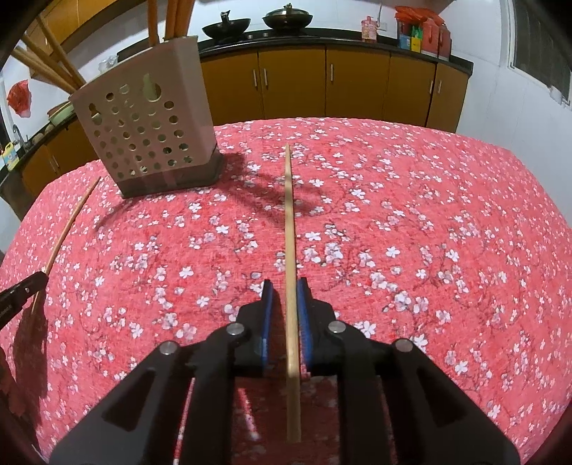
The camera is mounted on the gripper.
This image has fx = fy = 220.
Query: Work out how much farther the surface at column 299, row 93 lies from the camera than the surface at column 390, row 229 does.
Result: 94.4 cm
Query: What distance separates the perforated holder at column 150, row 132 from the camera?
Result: 15.3 cm
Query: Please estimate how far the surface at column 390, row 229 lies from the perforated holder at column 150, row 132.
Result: 21.9 cm
